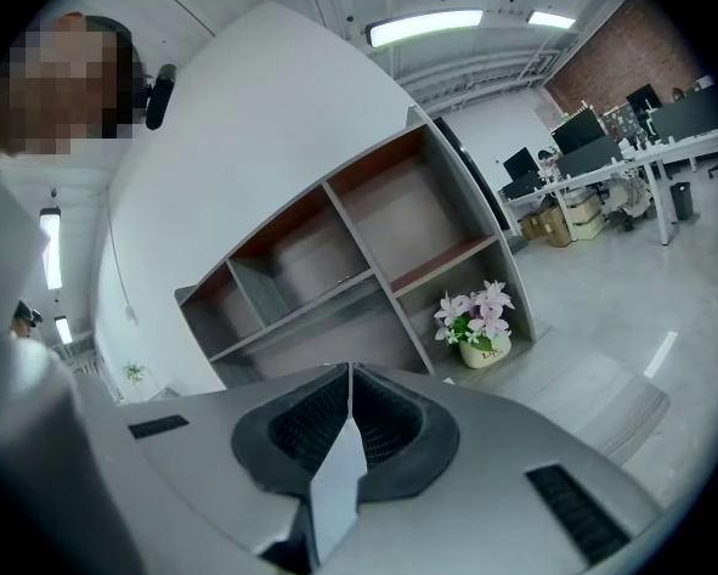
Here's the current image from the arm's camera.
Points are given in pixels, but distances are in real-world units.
need distance the spot at pixel x=216, y=198 to the spot at pixel x=425, y=260
=> Around 73.5 centimetres.
How far into the scene is the spot at pixel x=366, y=320, counting from the camera?
=> 52.1 centimetres or so.
What distance is the spot at pixel x=462, y=300 from the camera at?
=> It's about 38.6 centimetres away.
The spot at pixel x=488, y=140 — depth?
=> The spot at pixel x=488, y=140 sits about 235.9 centimetres away.
With the spot at pixel x=434, y=274 as zero, what's the depth of the spot at pixel x=425, y=260?
=> About 11.8 centimetres.
